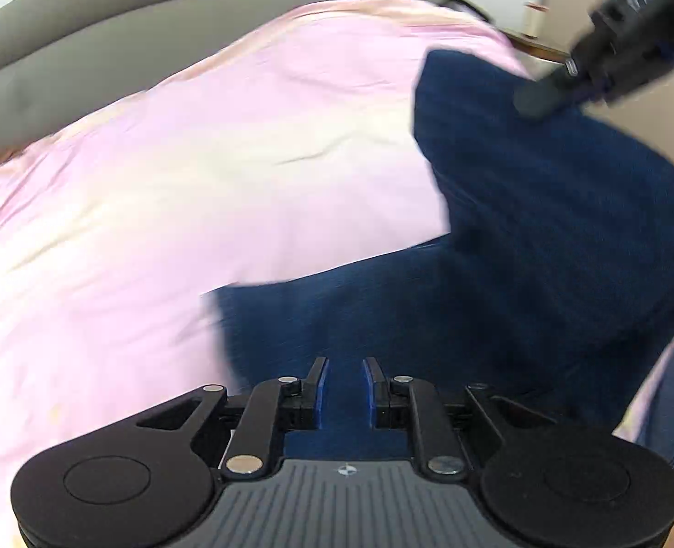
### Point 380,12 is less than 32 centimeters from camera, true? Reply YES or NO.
NO.

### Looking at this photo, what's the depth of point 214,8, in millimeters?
Around 685 millimeters.

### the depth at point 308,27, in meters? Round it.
Around 0.69 meters.

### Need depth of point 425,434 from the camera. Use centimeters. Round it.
Around 7 centimeters.

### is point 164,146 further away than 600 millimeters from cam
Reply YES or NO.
NO.

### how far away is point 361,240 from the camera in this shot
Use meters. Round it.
Around 0.36 meters.

